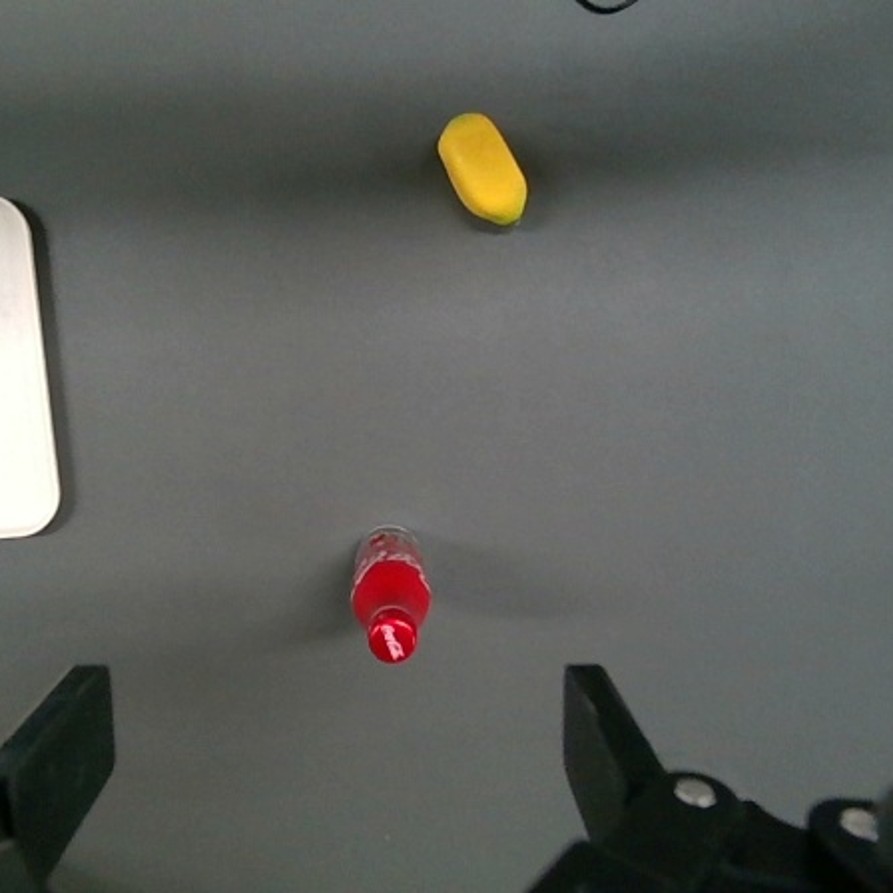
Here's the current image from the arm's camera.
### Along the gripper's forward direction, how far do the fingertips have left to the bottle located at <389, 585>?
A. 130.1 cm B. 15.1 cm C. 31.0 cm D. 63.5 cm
C.

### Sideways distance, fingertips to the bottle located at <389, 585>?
1.5 cm to the right

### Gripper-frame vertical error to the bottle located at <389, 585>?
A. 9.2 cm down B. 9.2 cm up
A.

